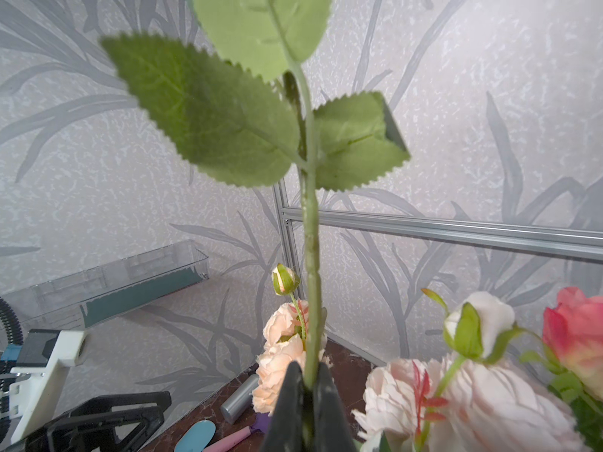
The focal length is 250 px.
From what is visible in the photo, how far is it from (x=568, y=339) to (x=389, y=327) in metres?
0.541

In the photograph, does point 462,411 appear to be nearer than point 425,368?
Yes

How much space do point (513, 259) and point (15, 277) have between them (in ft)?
2.999

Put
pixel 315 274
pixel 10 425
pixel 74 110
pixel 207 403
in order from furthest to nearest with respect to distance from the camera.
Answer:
pixel 207 403, pixel 74 110, pixel 10 425, pixel 315 274

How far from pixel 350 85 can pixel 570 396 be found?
56.5cm

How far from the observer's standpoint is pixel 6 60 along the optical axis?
458 millimetres

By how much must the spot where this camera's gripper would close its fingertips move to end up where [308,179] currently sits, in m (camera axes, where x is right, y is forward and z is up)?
(0.000, -0.026, 0.063)

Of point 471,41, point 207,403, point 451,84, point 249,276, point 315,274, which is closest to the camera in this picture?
point 315,274

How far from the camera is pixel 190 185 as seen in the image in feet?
2.225

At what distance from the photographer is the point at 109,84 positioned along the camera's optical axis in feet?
1.809

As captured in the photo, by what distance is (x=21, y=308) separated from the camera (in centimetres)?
48.8

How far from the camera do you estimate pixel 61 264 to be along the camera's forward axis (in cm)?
53.0

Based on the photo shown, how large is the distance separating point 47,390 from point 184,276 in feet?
1.252

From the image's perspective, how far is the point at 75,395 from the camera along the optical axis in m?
0.566

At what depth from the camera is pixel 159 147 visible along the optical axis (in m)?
0.624

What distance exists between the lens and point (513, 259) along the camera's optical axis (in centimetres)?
42.8

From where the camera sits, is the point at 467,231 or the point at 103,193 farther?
the point at 103,193

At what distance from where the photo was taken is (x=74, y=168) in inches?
20.84

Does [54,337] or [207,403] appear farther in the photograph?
[207,403]

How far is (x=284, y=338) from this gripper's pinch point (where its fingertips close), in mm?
194

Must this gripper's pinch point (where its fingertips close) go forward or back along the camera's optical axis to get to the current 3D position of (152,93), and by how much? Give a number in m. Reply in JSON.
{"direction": "back", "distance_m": 0.044}

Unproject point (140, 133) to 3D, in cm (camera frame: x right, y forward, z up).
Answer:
(-37.2, 59.6, 20.0)

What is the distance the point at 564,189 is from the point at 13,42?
3.064ft

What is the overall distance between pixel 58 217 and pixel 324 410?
67.5 centimetres

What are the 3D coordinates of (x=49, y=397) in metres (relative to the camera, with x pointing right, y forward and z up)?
(-0.237, 0.241, -0.151)

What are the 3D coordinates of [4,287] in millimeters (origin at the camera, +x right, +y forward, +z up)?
(-557, 484, -107)

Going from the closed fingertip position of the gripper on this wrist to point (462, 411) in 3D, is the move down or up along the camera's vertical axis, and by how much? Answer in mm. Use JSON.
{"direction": "down", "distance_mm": 41}
